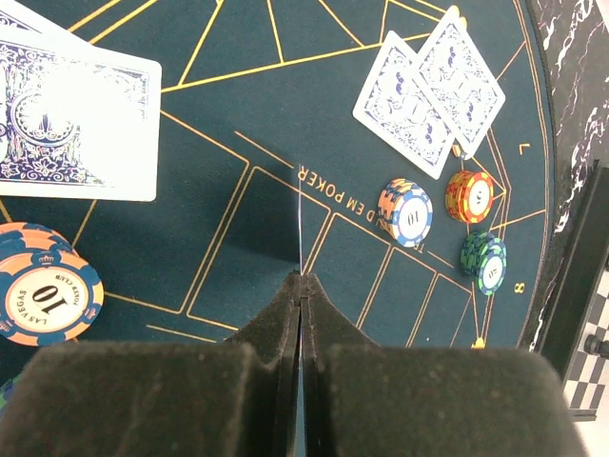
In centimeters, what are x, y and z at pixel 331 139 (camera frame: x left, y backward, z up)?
(-1.6, -22.8, 5.7)

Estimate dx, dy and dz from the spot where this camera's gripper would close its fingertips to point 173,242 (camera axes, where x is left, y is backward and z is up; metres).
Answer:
(0.065, -0.038, 0.015)

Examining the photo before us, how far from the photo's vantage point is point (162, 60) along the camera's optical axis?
0.557 ft

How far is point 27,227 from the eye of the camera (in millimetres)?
150

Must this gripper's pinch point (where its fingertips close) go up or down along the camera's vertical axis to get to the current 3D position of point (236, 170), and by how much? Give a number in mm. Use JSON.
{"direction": "up", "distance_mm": 52}

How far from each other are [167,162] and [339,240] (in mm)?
118

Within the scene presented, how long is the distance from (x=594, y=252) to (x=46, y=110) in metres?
0.53

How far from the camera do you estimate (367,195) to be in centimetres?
25.2

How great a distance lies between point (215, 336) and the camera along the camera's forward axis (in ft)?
0.69

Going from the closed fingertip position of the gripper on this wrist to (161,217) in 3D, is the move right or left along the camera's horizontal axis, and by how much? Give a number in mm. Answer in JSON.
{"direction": "left", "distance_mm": 69}

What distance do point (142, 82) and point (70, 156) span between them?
45 millimetres

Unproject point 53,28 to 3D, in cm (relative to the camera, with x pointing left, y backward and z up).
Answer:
(10.0, -14.6, 8.1)

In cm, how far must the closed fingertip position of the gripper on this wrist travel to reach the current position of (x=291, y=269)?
8.1

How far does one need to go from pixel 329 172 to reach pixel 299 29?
0.269ft

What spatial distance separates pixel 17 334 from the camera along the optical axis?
0.482ft

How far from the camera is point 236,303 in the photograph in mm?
213

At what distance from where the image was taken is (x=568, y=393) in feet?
1.44

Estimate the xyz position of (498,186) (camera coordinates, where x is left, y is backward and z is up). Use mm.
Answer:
(-175, -336, 42)

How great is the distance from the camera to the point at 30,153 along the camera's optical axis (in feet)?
0.49

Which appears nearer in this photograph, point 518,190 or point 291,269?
point 291,269

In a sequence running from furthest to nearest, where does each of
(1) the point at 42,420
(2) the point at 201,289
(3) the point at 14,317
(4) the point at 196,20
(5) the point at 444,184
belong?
(5) the point at 444,184 > (2) the point at 201,289 > (4) the point at 196,20 > (3) the point at 14,317 > (1) the point at 42,420

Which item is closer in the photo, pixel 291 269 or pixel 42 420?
pixel 42 420

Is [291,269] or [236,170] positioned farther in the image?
[291,269]

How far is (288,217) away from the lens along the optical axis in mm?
222

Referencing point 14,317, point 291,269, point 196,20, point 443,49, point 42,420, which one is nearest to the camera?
point 42,420

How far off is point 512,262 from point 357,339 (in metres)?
0.35

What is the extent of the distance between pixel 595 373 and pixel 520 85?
0.39 meters
